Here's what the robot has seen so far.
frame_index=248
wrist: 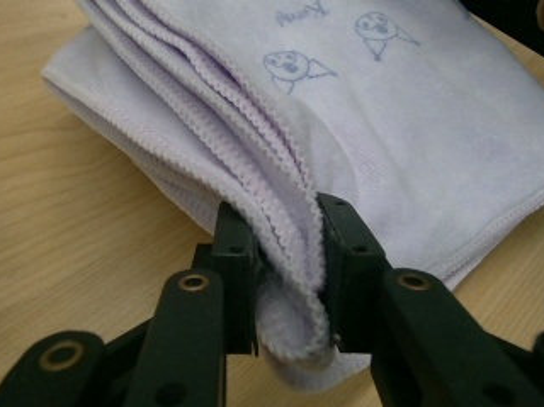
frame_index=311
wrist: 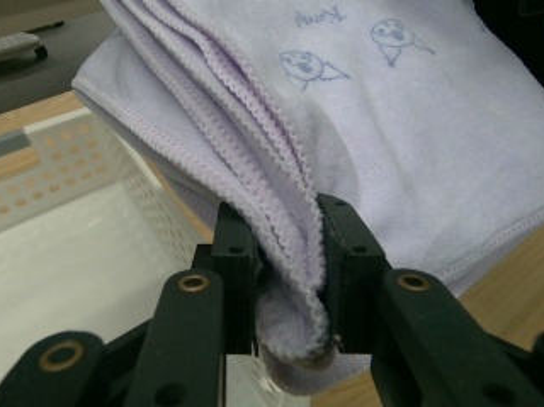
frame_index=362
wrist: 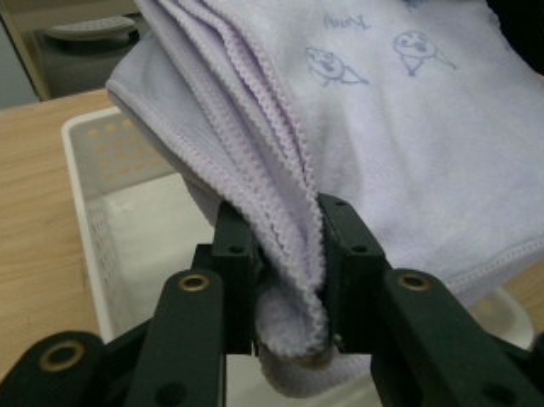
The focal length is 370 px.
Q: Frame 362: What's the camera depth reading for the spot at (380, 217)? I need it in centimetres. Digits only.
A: 11.6
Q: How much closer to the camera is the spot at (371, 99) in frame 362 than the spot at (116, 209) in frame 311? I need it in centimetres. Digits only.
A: 19.8
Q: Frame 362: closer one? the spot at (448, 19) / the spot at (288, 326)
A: spot at (288, 326)
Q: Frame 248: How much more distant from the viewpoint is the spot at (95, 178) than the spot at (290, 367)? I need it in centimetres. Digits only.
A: 7.6
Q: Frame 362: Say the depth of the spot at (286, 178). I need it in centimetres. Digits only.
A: 9.4
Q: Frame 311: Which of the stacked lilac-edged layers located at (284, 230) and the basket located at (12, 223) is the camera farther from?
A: basket
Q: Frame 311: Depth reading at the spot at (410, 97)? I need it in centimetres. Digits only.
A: 15.4
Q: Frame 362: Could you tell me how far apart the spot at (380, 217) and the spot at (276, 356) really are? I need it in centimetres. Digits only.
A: 5.2
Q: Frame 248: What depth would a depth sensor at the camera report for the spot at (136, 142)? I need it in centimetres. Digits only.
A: 10.0
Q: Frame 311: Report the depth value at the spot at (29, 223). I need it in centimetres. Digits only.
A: 32.4
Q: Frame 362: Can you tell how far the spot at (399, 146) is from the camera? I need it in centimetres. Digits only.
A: 13.5
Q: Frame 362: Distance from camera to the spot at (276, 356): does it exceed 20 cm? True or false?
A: false
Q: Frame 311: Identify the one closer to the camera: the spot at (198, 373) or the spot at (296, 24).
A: spot at (198, 373)
